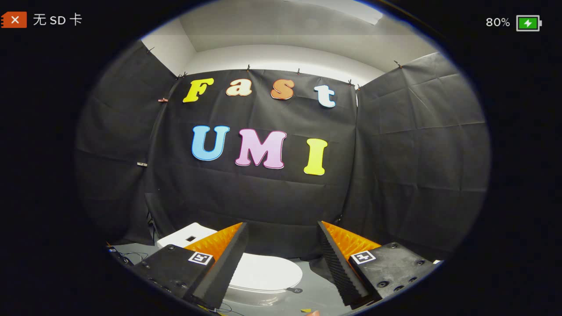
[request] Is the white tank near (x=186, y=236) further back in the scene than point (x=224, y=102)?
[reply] no
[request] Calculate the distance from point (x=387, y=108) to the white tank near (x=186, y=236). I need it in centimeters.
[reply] 153.3 cm
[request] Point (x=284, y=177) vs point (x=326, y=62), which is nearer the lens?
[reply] point (x=284, y=177)
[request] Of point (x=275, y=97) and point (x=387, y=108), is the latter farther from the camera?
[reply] no
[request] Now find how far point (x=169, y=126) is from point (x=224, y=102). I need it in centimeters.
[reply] 56.9 cm
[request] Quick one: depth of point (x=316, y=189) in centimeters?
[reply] 102.5 cm
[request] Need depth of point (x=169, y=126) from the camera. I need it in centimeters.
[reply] 92.3 cm
